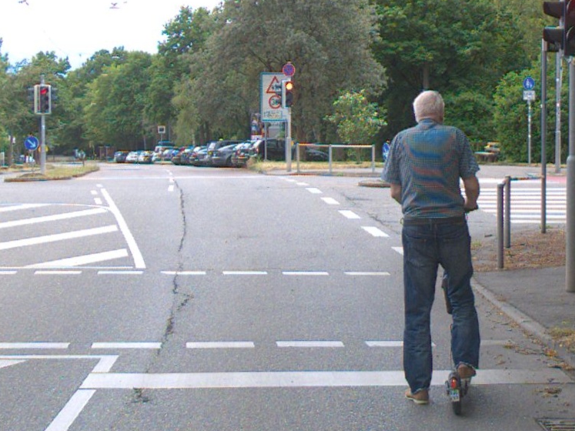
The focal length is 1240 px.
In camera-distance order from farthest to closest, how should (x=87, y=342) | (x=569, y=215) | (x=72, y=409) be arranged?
(x=569, y=215) → (x=87, y=342) → (x=72, y=409)

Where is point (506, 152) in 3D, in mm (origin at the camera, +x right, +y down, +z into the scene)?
(8639, -2347, 48729)

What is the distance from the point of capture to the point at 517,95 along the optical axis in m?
47.0

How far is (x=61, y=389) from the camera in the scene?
790 cm

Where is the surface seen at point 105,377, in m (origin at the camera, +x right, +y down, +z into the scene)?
(-1.18, 1.00, 8.24)

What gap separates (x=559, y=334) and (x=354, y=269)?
17.5 feet

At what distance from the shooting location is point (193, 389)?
7.84 metres

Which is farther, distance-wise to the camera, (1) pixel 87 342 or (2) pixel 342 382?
(1) pixel 87 342

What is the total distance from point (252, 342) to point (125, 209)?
1395 cm

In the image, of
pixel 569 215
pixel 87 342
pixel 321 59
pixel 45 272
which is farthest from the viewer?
pixel 321 59

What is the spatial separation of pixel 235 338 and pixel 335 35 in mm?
42181

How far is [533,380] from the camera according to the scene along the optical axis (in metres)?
8.15

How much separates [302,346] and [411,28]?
52.5 meters

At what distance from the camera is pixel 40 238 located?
18250mm

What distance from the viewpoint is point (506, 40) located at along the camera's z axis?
6324cm

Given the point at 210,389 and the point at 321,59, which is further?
the point at 321,59

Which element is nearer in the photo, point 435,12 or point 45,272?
point 45,272

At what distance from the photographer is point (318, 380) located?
816 cm

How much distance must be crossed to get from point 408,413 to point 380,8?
5461 cm

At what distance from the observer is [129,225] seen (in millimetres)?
20449

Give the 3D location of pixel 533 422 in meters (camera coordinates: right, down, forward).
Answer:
(1.40, 1.12, 7.06)

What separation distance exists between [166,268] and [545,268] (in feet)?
14.5

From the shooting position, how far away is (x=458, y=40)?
2405 inches
